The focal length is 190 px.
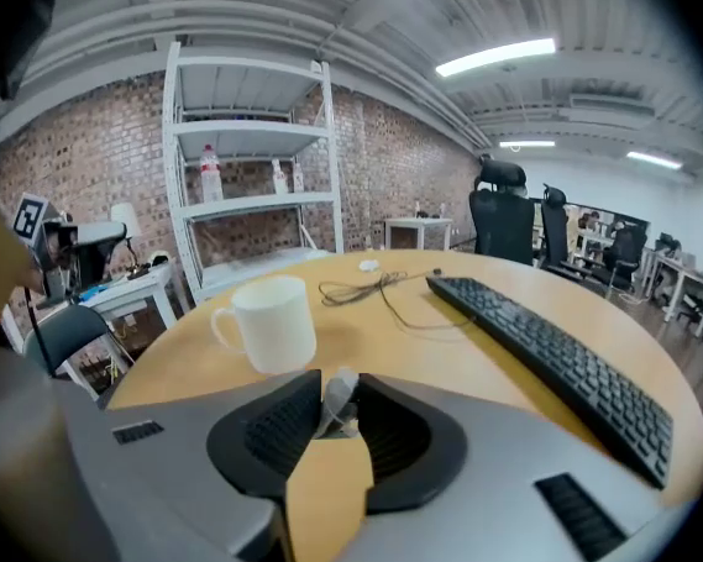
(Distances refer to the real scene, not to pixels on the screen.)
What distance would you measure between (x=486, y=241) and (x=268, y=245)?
5.343 feet

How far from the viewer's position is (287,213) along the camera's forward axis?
1.586 meters

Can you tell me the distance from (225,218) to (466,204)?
15.185ft

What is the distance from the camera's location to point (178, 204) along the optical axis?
0.629 m

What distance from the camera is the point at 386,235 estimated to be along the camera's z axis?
94.03 inches

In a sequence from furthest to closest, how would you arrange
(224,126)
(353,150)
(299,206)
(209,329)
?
(353,150) → (299,206) → (224,126) → (209,329)

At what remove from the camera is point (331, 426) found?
0.310 ft

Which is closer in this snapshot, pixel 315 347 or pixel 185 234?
pixel 315 347

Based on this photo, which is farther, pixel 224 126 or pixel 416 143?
pixel 416 143

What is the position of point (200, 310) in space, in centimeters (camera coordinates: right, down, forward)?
(-33.4, 6.6, 34.3)

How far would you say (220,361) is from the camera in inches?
8.19

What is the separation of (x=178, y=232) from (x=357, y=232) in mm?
1748

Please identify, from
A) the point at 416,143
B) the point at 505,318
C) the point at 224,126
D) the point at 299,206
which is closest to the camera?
the point at 505,318

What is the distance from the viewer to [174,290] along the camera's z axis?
3.758 ft

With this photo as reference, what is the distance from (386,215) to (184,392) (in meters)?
2.478

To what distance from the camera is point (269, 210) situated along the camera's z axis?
1.484 m

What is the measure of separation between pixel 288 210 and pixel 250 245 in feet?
1.516

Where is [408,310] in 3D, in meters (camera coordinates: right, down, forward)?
(0.098, 0.051, 0.314)

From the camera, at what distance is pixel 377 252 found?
0.717m

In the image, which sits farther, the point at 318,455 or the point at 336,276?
the point at 336,276

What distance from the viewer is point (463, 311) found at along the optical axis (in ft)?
0.901

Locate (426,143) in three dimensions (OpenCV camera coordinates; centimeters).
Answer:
(121.1, -217.2, 248.6)

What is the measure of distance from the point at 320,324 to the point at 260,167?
1612 millimetres
